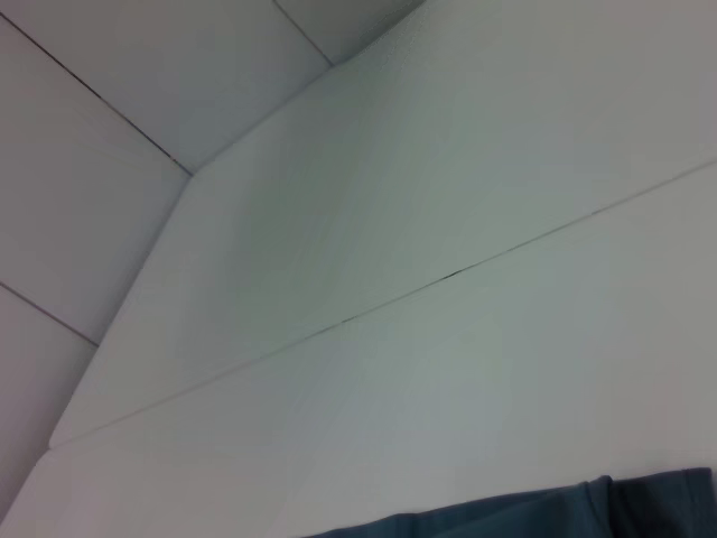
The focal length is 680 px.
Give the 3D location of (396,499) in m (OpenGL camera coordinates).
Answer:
(0.019, -0.138, -0.417)

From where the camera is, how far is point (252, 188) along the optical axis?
1.012 metres

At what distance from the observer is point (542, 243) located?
0.470 meters

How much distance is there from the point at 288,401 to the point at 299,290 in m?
0.147

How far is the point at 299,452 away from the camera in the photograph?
51.7 cm

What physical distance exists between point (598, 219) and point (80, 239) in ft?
3.011

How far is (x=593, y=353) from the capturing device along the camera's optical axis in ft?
1.248

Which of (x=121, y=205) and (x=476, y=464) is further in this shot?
(x=121, y=205)

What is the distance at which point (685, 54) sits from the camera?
494 millimetres

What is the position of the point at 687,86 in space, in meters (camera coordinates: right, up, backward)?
(0.221, 0.127, -0.470)

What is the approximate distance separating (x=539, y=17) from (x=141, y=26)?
694 millimetres

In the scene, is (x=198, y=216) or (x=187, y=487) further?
(x=198, y=216)

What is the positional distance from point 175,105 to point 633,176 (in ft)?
3.110

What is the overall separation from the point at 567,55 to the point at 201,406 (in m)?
0.482

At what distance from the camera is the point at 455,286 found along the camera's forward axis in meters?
0.509

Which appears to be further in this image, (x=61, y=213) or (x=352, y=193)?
(x=61, y=213)

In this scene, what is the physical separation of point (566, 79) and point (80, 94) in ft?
3.014

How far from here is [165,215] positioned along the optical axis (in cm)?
125.6

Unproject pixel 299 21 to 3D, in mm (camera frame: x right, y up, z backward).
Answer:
(-102, 393, -1070)

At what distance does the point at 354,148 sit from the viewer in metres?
0.831

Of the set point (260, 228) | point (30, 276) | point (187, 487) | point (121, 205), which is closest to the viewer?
point (187, 487)

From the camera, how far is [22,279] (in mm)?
1037

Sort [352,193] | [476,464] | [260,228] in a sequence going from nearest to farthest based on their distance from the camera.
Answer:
[476,464]
[352,193]
[260,228]
